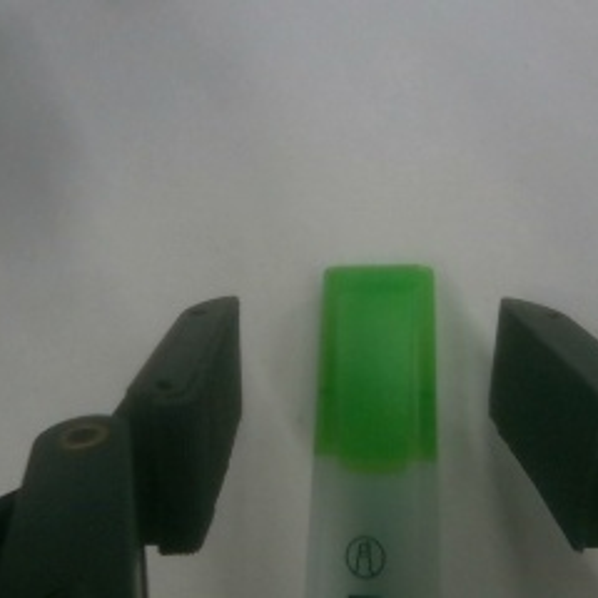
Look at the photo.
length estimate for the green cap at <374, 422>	4.2 cm
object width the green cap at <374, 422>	2.4 cm
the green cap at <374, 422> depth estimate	10.9 cm
